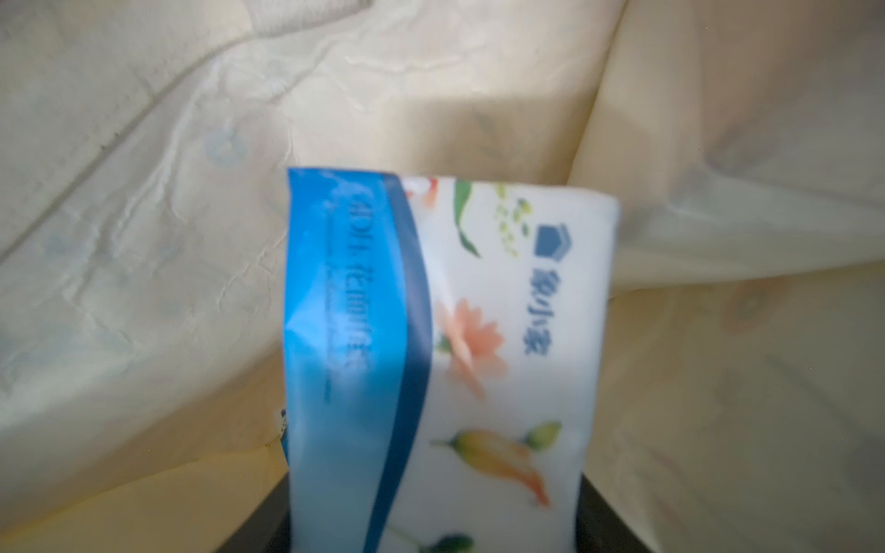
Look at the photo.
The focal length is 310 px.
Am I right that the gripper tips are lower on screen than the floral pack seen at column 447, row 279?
Yes.

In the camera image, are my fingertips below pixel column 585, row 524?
No.

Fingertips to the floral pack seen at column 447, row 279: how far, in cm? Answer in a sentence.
The gap from the gripper tips to the floral pack seen at column 447, row 279 is around 6.2 centimeters.

